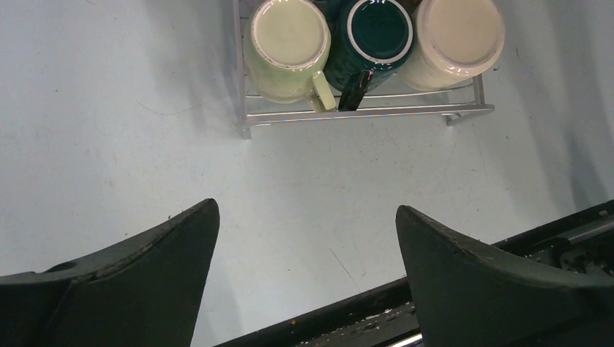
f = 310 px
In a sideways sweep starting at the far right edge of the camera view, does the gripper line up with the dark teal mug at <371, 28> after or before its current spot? before
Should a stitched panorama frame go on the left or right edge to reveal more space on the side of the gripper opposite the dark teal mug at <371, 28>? left
